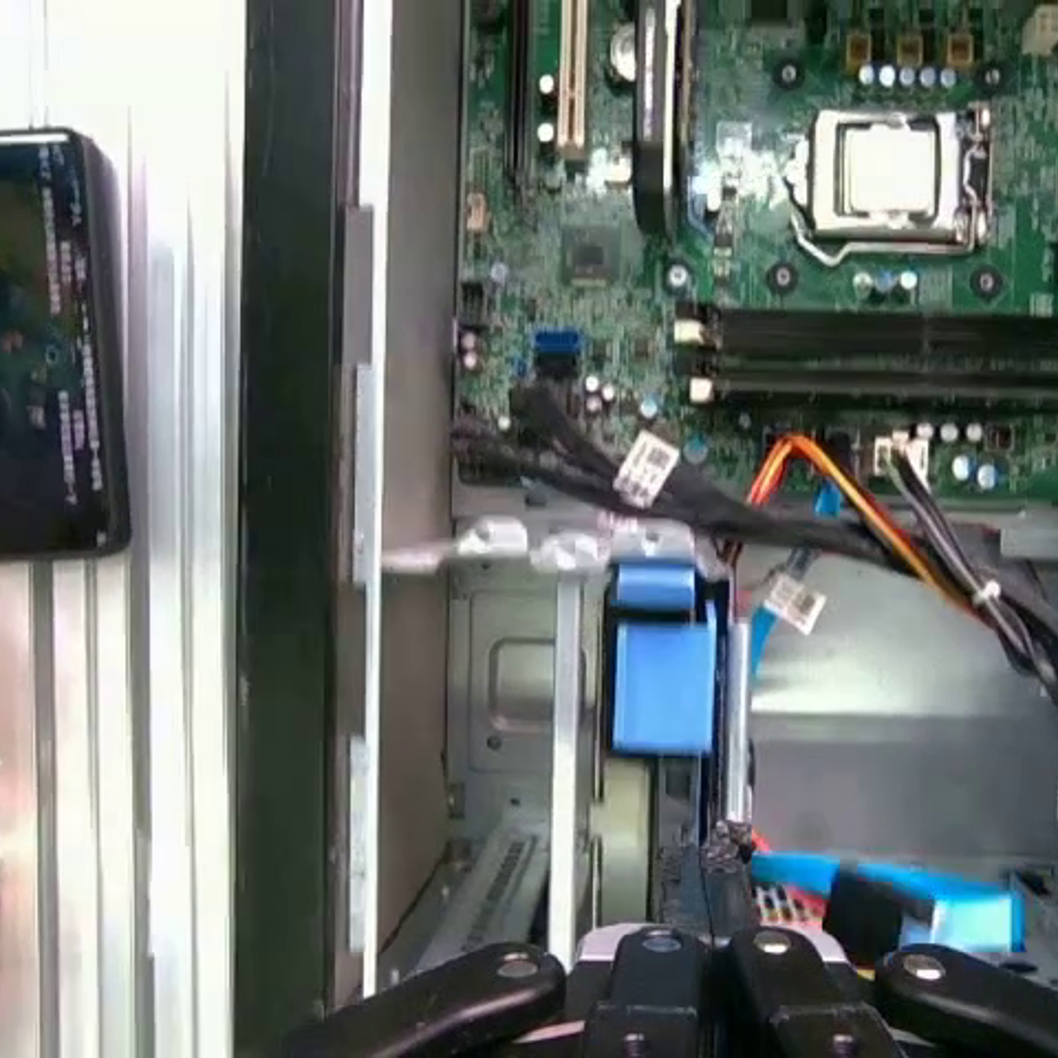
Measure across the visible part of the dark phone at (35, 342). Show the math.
Real size ~ 16.3 cm
Endpoints: (35, 131), (35, 556)
Size in pixels = 556 - 131 = 425 px
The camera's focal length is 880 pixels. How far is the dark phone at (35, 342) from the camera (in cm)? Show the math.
Depth = focal length * real size / size in pixels = 880 * 16.3 / 425 = 33.8 cm
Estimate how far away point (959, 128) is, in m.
0.317
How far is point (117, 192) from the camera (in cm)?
34.2
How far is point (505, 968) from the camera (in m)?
0.105
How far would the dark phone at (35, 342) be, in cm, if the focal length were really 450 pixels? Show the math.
Depth = focal length * real size / size in pixels = 450 * 16.3 / 425 = 17.3 cm
